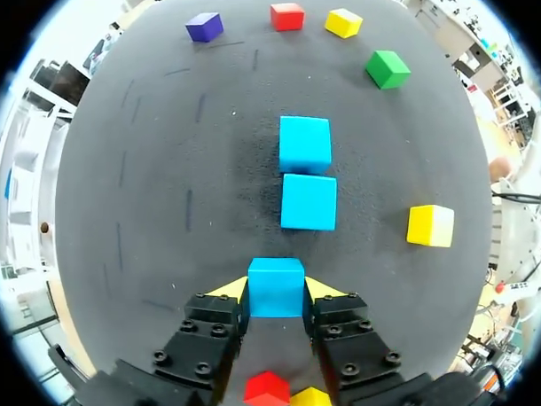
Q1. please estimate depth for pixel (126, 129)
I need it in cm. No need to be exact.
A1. Somewhere near 14 cm.

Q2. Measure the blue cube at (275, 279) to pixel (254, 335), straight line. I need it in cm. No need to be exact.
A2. Around 7 cm.

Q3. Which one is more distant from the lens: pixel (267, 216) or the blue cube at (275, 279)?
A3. Pixel (267, 216), by depth.

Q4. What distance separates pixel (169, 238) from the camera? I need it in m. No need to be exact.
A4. Its depth is about 0.13 m.

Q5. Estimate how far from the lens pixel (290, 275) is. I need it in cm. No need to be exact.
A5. The depth is 10 cm.

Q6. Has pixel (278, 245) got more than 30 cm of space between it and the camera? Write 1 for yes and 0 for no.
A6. 0

